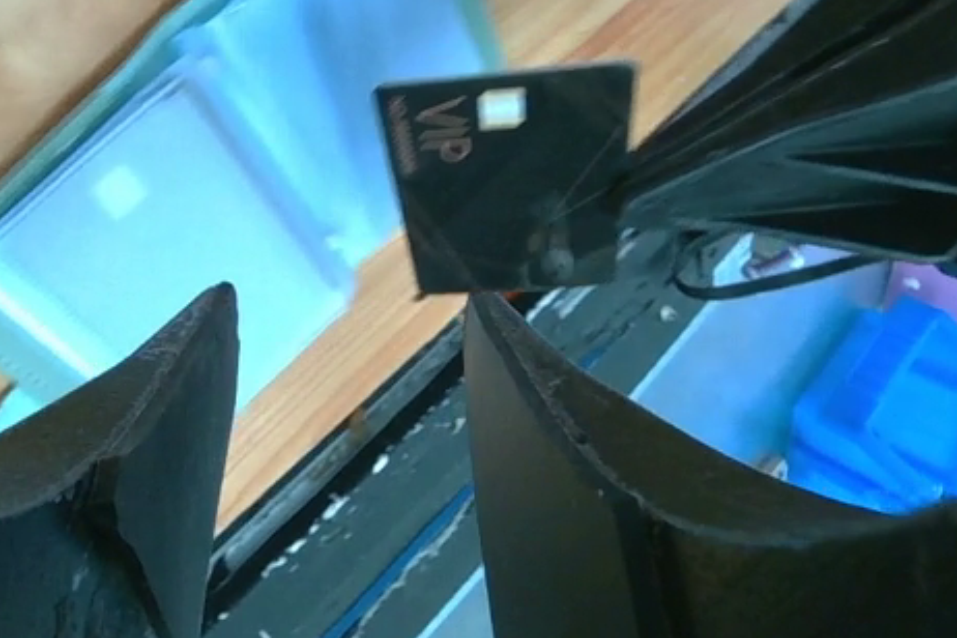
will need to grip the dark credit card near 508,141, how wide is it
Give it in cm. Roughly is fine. 5 centimeters.
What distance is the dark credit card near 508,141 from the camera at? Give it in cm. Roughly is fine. 19 centimeters.
